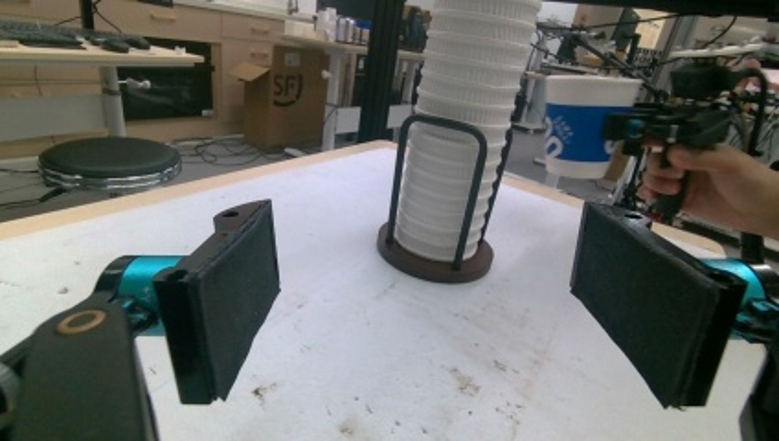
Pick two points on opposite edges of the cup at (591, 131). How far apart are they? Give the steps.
True span ≈ 9.3 cm
Edge pixels: (590, 177), (593, 76)
Span in pixels = √((593 − 590)² + (177 − 76)²) = 101 px
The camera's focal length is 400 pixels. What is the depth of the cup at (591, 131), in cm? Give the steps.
Distance from the camera = focal length × true span / span in pixels = 400 × 9.3 / 101 = 36.8 cm
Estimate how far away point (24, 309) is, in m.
0.234
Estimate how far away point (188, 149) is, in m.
2.374
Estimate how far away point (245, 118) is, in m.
2.609
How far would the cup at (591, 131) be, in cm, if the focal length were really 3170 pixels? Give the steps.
Distance from the camera = focal length × true span / span in pixels = 3170 × 9.3 / 101 = 291.9 cm
